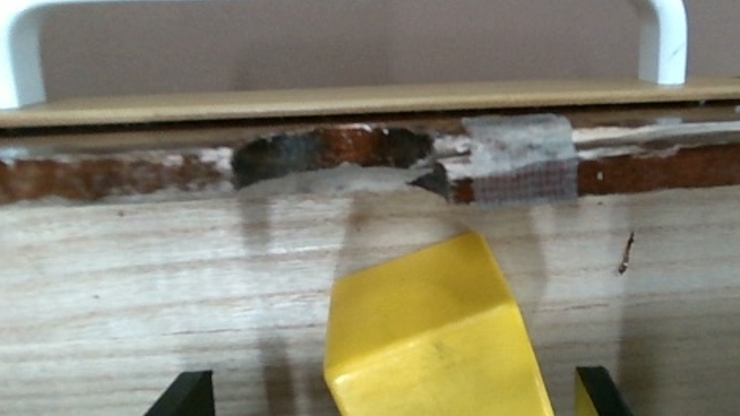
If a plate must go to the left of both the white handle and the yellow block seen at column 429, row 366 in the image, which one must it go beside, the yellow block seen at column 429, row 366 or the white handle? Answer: The white handle.
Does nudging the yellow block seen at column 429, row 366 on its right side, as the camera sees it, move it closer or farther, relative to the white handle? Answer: Closer.
